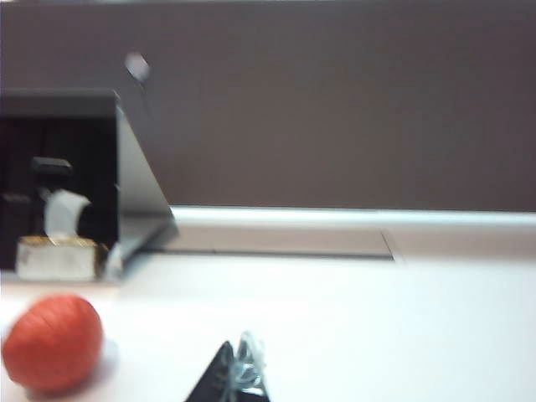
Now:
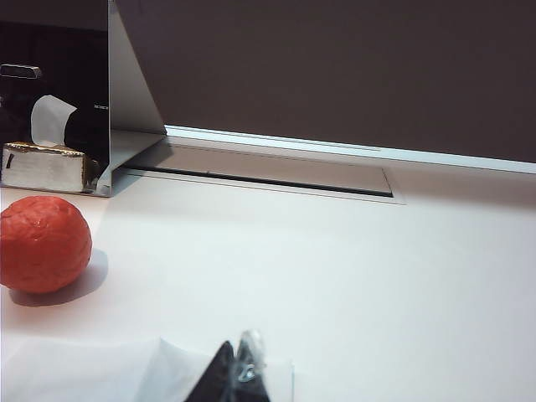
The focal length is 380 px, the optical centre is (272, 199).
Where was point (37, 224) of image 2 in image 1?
[53, 324]
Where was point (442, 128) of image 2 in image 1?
[435, 188]
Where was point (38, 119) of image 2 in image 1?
[52, 213]
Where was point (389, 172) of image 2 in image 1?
[387, 235]
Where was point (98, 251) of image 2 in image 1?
[109, 342]
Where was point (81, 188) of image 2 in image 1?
[93, 277]
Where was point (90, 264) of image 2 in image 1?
[102, 356]
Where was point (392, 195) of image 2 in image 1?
[392, 258]
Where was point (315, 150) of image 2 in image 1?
[316, 218]
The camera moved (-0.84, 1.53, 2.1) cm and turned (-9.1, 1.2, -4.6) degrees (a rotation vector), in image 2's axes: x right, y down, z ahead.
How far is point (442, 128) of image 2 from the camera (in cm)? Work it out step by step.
In image 1: (435, 188)
Lens distortion: small
Without the rotation = (435, 188) rotated by (9.1, -1.2, 4.6) degrees = (431, 140)
Disparity in y = 140 - 128 = 12 px
Pixels from centre = 140 - 199 = -59 px
Depth = (focal length * move down - pixels from centre * move ahead) / disparity = (380 * 1.53 - (-59) * 2.1) / 12 = (581.4 - (-123.9)) / 12 = 705.3 / 12 = 58.8 cm
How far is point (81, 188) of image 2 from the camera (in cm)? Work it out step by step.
In image 1: (93, 277)
Lens distortion: small
Without the rotation = (93, 277) rotated by (9.1, -1.2, 4.6) degrees = (83, 201)
Disparity in y = 201 - 188 = 13 px
Pixels from centre = 201 - 199 = 2 px
Depth = (focal length * move down - pixels from centre * move ahead) / disparity = (380 * 1.53 - 2 * 2.1) / 13 = (581.4 - 4.2) / 13 = 577.2 / 13 = 44.4 cm
